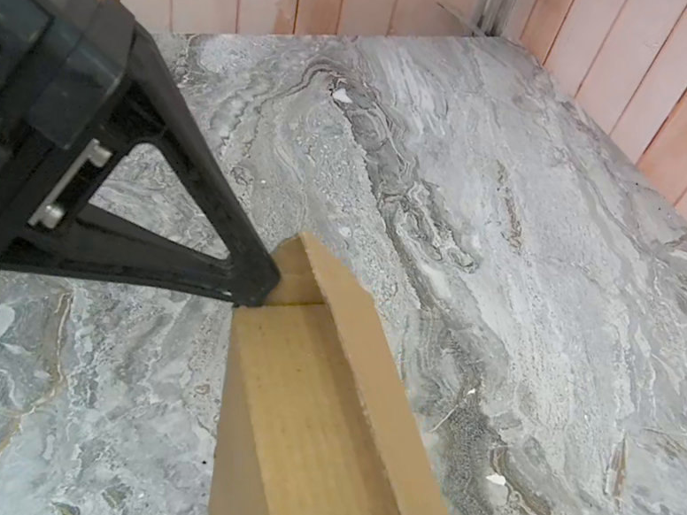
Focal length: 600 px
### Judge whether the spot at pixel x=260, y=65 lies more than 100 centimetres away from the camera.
No

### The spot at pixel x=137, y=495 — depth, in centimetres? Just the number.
31.5

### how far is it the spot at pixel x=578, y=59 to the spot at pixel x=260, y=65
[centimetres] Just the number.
38.2

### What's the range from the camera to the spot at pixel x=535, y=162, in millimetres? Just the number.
613

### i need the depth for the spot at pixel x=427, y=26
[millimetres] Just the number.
820

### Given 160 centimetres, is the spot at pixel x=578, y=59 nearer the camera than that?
Yes

